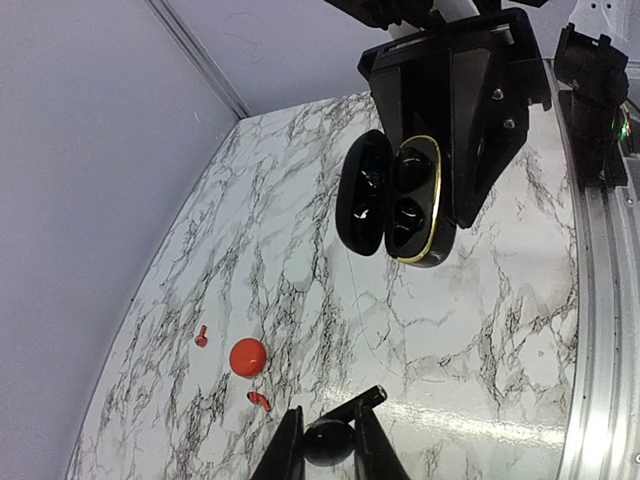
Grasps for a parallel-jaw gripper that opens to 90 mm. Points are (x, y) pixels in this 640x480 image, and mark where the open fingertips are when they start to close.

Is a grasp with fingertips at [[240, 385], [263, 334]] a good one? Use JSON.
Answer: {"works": true}

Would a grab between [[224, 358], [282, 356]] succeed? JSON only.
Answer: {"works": true}

